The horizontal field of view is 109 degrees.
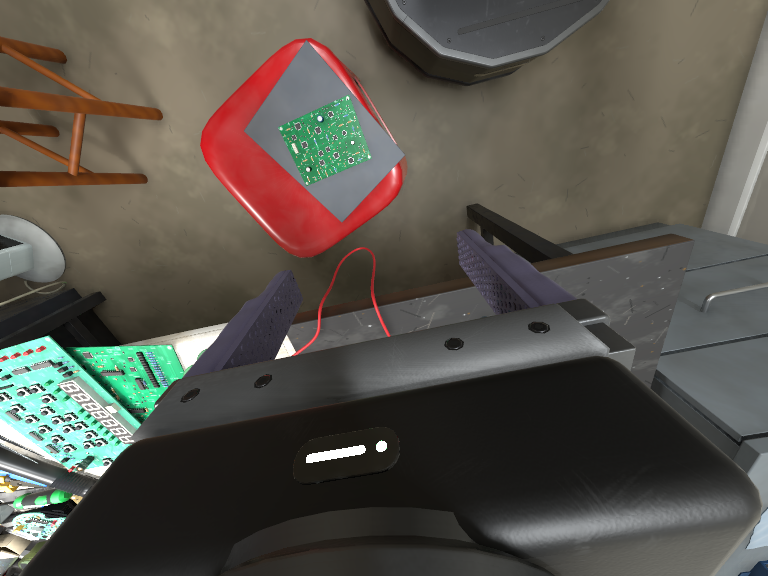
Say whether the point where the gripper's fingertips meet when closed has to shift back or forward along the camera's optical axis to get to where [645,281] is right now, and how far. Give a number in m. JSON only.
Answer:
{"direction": "forward", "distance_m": 0.135}

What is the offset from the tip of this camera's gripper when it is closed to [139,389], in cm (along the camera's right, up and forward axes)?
(-32.2, -15.0, 18.2)

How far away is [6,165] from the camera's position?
2.833 feet

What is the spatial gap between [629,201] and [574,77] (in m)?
0.47

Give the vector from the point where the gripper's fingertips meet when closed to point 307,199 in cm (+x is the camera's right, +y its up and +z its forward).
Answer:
(-14.0, 15.4, 33.4)

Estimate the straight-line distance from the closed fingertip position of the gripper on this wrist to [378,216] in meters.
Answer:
0.82

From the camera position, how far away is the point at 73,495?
46.1cm

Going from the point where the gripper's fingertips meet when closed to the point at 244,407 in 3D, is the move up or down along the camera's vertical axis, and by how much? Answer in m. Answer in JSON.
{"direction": "down", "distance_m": 0.042}

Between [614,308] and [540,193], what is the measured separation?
0.76 m

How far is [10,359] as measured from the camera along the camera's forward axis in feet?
1.09

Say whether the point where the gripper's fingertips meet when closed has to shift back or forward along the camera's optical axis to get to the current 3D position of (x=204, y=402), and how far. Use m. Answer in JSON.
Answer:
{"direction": "back", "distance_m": 0.115}

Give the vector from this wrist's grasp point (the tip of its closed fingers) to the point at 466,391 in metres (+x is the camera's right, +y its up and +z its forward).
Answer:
(0.022, -0.035, -0.131)

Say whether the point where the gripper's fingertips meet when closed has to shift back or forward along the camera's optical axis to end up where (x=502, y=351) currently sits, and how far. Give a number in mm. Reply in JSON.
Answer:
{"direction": "back", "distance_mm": 123}

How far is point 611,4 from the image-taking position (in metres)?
0.73

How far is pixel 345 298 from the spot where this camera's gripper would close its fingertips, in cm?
94.4

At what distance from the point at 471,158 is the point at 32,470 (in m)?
1.18

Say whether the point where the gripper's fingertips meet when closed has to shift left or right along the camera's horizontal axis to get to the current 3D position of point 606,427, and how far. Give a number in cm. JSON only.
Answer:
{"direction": "right", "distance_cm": 4.0}

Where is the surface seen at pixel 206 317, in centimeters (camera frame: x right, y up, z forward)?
(-73.6, -12.2, 113.6)

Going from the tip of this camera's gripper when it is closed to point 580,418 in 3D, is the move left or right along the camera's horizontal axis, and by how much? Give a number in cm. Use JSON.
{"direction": "right", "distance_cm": 3.8}

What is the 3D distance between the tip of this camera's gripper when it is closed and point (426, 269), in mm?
900
